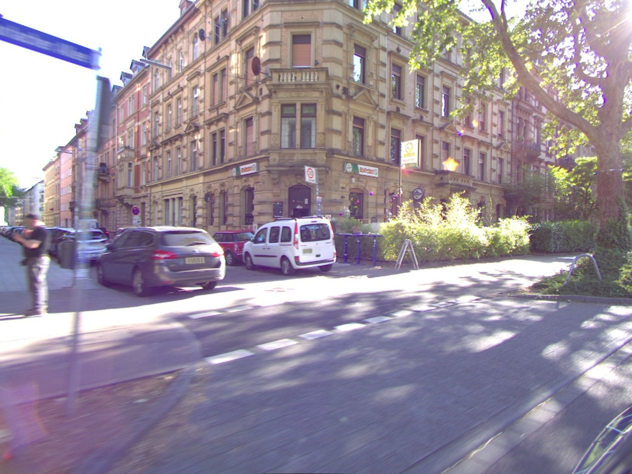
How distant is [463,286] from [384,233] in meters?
5.91

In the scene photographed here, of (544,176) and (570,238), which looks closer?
(570,238)

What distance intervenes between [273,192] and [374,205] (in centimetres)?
593

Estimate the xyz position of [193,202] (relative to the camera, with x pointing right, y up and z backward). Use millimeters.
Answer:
(-9026, 2474, -28469)

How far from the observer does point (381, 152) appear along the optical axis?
74.3 ft

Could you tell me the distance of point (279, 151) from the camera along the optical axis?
62.9ft

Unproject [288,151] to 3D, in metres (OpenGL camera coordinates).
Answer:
(-1.37, 4.06, -19.21)

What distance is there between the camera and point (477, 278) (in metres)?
11.7

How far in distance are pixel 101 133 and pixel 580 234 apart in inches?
1203

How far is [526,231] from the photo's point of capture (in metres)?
24.3

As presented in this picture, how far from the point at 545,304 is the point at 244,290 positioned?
6.04 meters

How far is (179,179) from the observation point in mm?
29429

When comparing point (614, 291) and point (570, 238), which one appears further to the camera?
point (570, 238)

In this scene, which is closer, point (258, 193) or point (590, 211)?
point (258, 193)

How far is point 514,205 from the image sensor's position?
113ft

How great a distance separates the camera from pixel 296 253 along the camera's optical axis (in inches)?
483

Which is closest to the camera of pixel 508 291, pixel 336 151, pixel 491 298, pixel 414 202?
pixel 491 298

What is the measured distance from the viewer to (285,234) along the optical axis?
1295cm

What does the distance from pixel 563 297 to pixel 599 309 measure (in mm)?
1265

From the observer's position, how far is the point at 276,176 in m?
19.4

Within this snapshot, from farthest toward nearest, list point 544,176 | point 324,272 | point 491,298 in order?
point 544,176 → point 324,272 → point 491,298

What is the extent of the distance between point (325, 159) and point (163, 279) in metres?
13.3

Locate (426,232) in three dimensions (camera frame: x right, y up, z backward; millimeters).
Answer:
(4376, 190, -15818)
